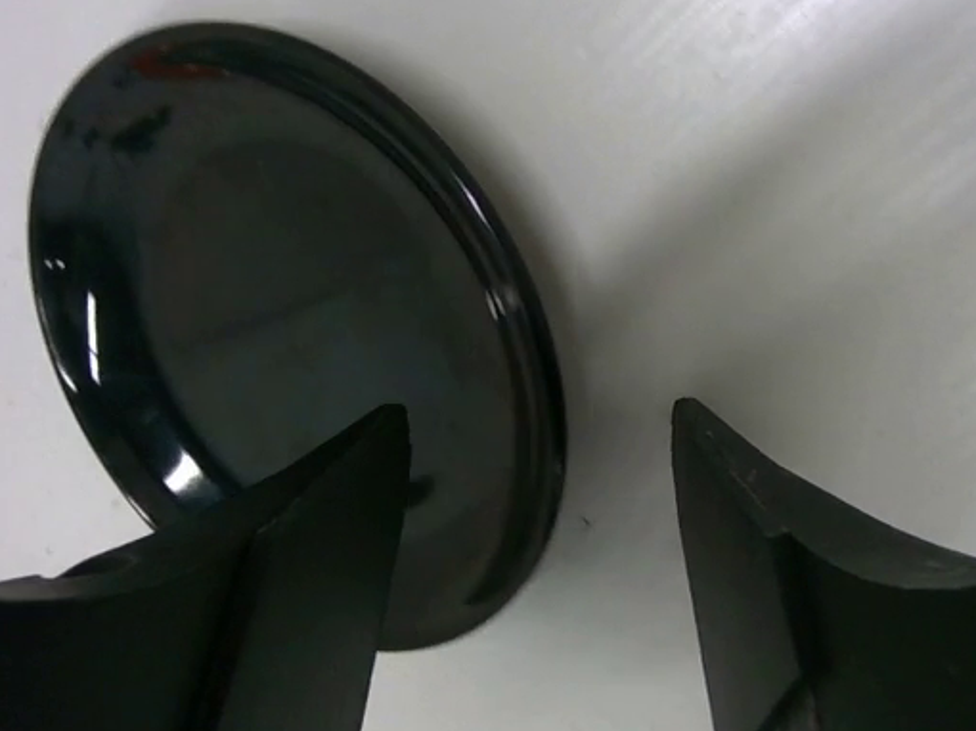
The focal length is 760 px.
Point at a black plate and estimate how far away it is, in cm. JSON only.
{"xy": [270, 261], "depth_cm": 17.2}
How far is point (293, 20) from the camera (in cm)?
15.5
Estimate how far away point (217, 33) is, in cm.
14.6
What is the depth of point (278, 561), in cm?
8.3
